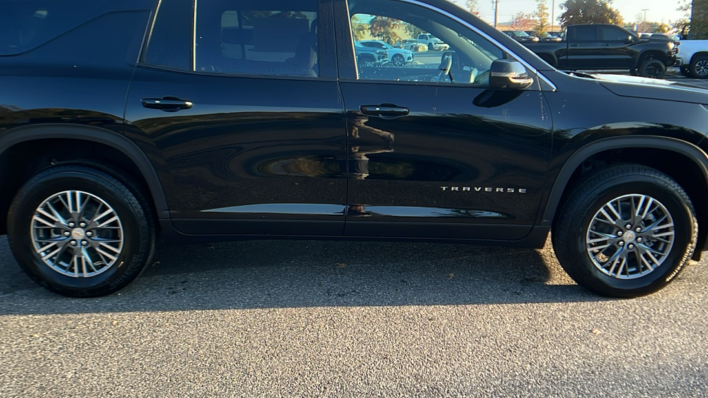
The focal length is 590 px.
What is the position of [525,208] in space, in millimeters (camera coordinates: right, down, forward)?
(1041, 52, 3610)

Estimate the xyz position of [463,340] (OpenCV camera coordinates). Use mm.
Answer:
(585, 757, 3202)

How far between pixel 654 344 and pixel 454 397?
124 cm

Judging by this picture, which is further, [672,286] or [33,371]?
[672,286]

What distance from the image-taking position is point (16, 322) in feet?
10.8

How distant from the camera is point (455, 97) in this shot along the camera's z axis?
3464 millimetres

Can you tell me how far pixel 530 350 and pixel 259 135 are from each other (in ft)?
6.26

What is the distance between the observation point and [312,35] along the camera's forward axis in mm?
3529

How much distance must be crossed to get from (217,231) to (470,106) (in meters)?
1.72

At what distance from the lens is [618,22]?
204ft

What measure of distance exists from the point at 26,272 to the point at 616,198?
3637mm

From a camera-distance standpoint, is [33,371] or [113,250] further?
[113,250]

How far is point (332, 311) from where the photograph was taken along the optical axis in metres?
3.51

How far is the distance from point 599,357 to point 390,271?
150 cm

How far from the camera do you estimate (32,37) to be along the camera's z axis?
3.48m

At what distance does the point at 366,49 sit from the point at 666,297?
95.8 inches

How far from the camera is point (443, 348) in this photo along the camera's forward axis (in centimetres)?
312

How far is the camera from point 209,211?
3588mm

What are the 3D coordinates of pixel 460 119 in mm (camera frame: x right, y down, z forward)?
(623, -473, 3453)

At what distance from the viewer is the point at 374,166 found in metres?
3.50
